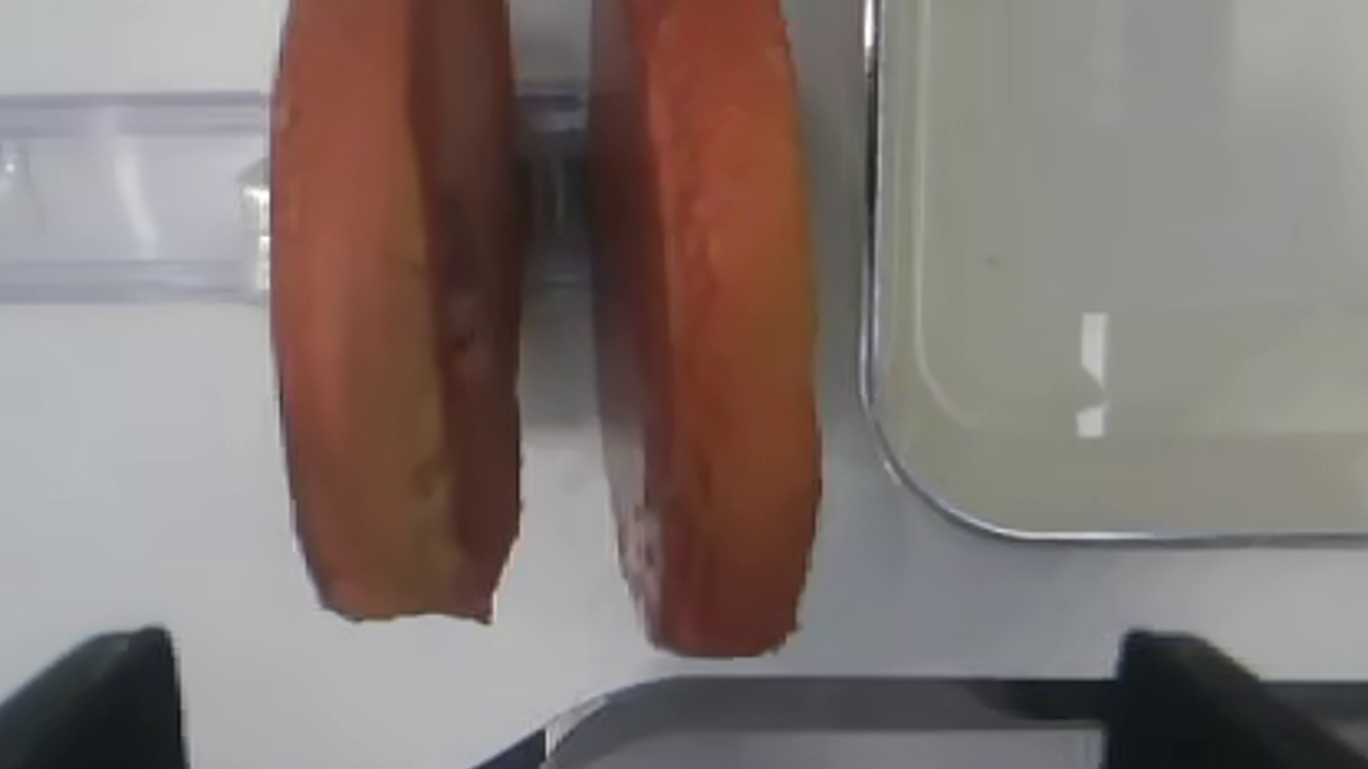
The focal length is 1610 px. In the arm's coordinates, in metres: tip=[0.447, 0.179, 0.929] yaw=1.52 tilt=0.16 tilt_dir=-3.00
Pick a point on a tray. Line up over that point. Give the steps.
Tray: at (1274, 100)
Where the gripper would land: (651, 469)
Gap right in the picture ≈ 0.099 m
Gap up in the picture ≈ 0.032 m
Picture right, in the arm's axes = (cos(yaw), sin(yaw)) = (cos(1.52), sin(1.52)) = (0.051, 0.999)
Picture up, in the arm's axes = (-sin(yaw), cos(yaw)) = (-0.999, 0.051)
Move = gap right * picture right + gap up * picture up = 0.099 * (0.051, 0.999) + 0.032 * (-0.999, 0.051) = (-0.027, 0.101) m
Goal = tip + move = (0.447, 0.179) + (-0.027, 0.101) = (0.420, 0.280) m
Distance to move = sqrt((-0.027)^2 + 0.101^2) = 0.105 m
Lined up to begin with (within 0.02 m)? 0.105 >= 0.02, so no
